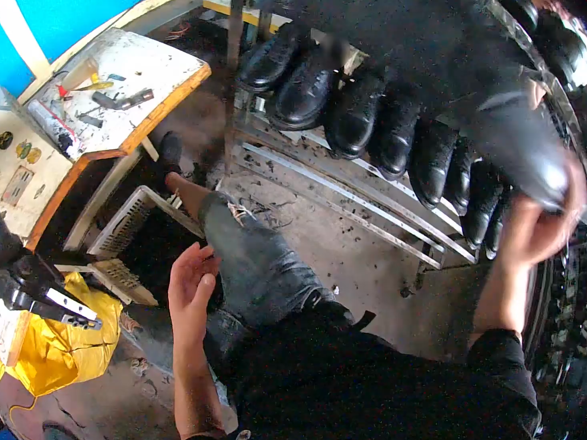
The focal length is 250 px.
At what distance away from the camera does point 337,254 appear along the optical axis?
4.098 ft

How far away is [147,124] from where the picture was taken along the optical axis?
16.59 inches

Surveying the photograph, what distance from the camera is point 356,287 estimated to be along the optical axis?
4.107 feet

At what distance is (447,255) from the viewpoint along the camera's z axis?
1081mm

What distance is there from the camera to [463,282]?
1041mm

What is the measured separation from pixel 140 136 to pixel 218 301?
40.4 cm

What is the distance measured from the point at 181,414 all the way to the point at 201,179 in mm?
1098

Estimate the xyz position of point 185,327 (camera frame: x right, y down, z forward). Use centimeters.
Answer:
(-16.3, 16.9, 32.6)

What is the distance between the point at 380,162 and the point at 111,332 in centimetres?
128.2

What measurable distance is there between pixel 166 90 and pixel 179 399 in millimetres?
630

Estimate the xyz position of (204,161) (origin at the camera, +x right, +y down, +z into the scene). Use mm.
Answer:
(-456, -306, 1184)

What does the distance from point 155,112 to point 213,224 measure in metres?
0.334

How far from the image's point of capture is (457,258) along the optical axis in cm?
105.9

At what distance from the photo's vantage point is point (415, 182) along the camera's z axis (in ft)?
1.725

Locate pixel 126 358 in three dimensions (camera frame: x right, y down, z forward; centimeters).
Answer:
(-80.8, 70.4, 86.1)

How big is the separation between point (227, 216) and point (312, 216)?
69.5cm

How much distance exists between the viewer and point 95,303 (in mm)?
799

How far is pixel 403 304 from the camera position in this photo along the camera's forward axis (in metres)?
1.245
